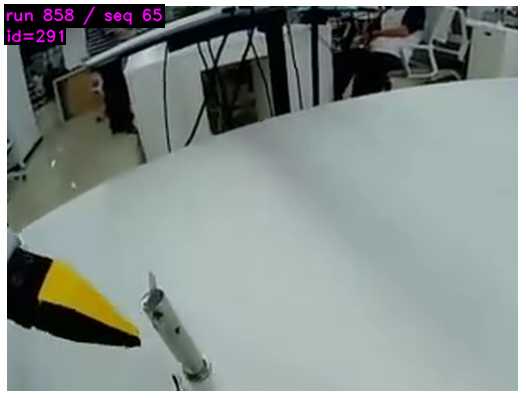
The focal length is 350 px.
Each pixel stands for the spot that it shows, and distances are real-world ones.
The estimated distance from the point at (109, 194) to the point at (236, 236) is 22.3cm.
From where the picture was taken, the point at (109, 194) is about 42.8cm away.
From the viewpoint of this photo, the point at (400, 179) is 33.3cm away.
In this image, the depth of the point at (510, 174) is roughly 31.8cm.
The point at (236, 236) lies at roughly 29.9cm from the camera.
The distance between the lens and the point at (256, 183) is 36.8cm.
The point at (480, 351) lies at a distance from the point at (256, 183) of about 26.4cm.
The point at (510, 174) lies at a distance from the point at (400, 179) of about 13.2cm.
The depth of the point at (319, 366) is 18.0cm.
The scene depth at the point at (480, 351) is 16.0cm.
